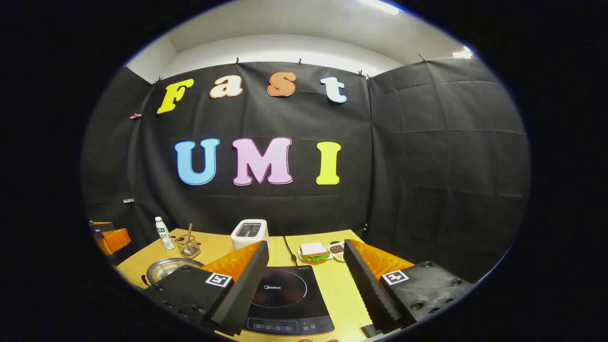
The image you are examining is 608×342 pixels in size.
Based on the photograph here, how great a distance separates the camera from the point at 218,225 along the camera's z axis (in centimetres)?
81.4

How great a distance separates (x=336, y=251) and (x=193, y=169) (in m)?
0.95

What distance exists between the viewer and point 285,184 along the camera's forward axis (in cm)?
91.3

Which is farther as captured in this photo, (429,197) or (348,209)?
(348,209)

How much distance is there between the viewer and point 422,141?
69.5 cm

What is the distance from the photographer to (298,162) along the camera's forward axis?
0.92m

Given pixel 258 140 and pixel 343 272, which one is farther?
pixel 258 140

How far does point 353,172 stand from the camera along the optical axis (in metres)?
1.01

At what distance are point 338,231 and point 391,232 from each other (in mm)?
413

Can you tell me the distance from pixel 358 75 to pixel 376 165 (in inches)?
38.07

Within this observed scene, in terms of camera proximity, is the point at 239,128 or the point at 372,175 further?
the point at 372,175

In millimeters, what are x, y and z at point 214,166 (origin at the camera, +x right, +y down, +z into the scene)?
(-549, -59, 807)

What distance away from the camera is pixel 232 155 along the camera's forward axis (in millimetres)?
833

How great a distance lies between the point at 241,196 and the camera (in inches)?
33.72

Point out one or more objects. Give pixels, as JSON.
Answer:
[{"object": "induction cooktop", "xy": [285, 297]}, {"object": "pot", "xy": [168, 268]}]

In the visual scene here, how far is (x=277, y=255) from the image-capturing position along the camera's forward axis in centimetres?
57.3

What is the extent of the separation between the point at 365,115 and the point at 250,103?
848mm

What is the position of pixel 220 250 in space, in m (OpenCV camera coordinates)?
(-0.409, 0.411, 0.566)
